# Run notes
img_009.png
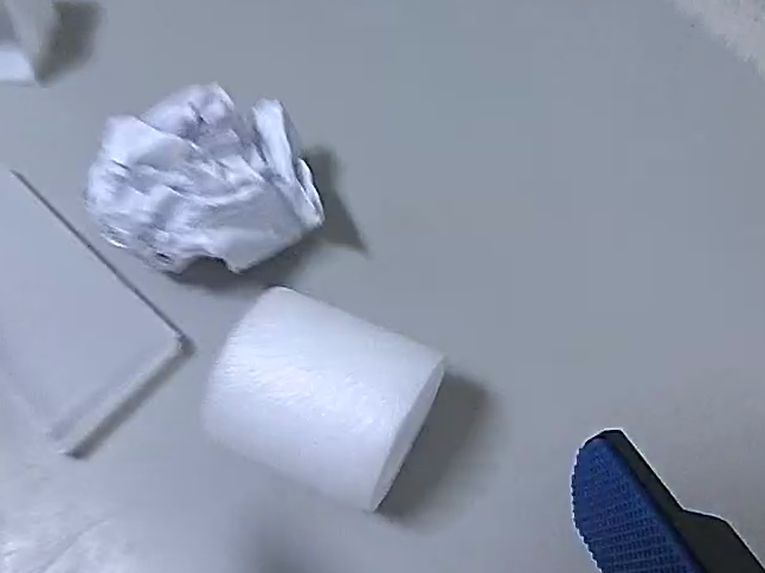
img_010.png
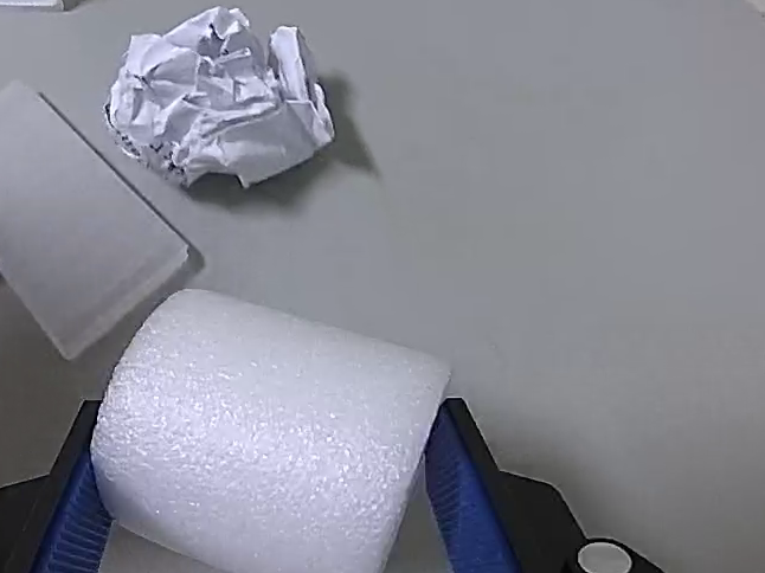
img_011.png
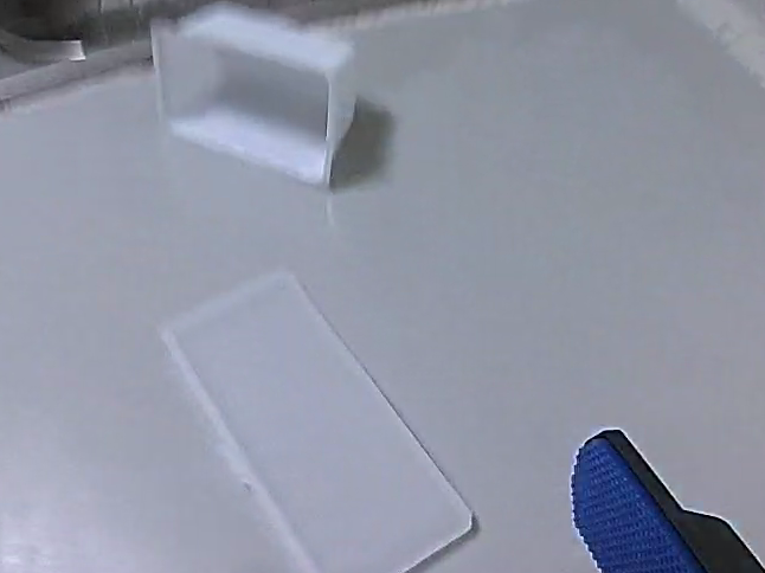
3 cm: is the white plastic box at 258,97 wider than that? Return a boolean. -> true
